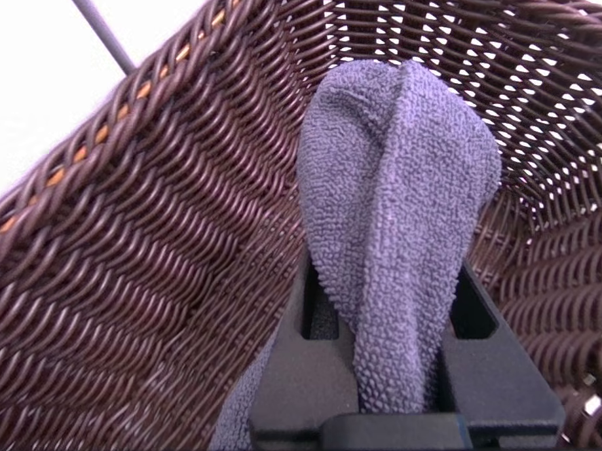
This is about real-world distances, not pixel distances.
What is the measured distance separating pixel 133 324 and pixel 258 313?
0.055 meters

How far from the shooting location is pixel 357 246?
3.36 inches

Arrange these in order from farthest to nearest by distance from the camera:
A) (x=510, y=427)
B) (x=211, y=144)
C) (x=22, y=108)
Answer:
1. (x=211, y=144)
2. (x=22, y=108)
3. (x=510, y=427)

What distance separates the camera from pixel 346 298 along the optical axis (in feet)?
0.277

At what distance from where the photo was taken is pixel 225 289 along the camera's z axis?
0.709 ft

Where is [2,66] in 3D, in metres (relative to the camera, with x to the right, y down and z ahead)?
(-0.082, -0.044, 0.124)

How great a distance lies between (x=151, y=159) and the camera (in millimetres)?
162

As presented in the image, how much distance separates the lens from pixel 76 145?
0.146 metres

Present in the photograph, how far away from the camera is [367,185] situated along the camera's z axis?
0.087 m

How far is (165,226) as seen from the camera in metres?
0.181

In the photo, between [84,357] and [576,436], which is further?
[84,357]

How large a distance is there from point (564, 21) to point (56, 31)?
174mm

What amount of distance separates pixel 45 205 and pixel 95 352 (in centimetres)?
7.0

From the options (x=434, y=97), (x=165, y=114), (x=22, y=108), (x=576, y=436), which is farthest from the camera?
(x=165, y=114)

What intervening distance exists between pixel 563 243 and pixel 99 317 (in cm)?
19.5

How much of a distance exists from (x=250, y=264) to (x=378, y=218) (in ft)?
0.482

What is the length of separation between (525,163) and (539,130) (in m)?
0.019

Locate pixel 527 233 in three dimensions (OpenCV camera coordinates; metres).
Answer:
(0.115, 0.004, 0.204)

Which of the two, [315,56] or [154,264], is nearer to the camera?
[154,264]

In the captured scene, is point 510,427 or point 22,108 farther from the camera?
point 22,108

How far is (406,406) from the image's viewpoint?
0.072 m

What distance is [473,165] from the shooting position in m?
0.087

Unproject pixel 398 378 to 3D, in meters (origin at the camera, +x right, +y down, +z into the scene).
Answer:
(0.017, 0.027, 0.072)
